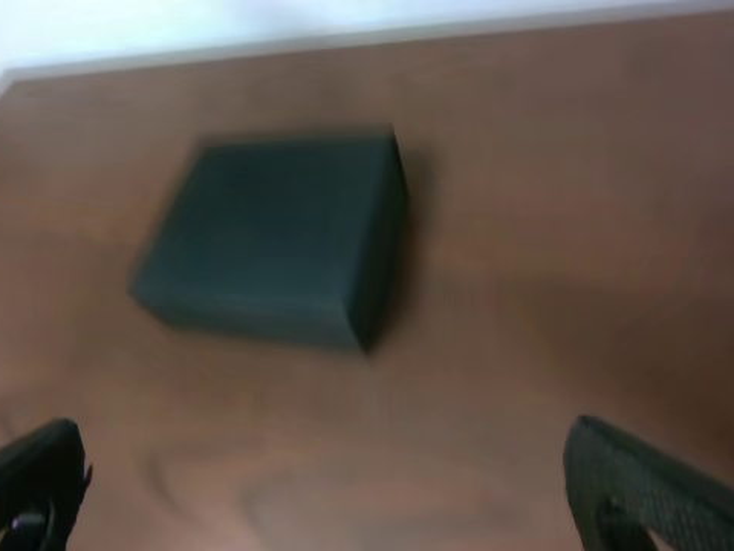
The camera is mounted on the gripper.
> Is the point at (240,375) less than 30cm away from where the picture was taken? (yes/no)
No
> Report the depth value at the point at (352,493). Round it.
36cm
> Is the point at (646,429) nearer than 50cm to the camera or not? (yes/no)
Yes
